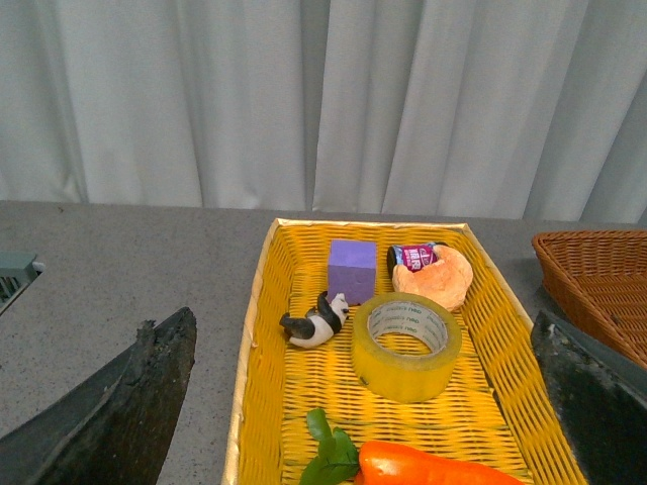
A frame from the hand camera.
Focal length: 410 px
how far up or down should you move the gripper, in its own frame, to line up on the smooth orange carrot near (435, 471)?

Down: 0.236 m

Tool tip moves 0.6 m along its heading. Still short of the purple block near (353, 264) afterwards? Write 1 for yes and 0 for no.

0

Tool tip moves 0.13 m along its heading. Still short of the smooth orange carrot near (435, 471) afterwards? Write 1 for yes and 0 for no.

0

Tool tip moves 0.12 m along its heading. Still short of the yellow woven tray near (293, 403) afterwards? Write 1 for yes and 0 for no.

1

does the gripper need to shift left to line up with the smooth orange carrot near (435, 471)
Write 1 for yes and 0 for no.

0

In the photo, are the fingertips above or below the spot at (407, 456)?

Above

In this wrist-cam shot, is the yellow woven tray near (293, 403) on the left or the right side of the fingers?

Left

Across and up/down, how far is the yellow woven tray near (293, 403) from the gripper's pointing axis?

Left: 0.038 m / down: 0.252 m

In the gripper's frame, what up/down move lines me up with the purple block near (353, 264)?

Down: 0.186 m

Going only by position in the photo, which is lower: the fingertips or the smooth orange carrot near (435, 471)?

The smooth orange carrot near (435, 471)

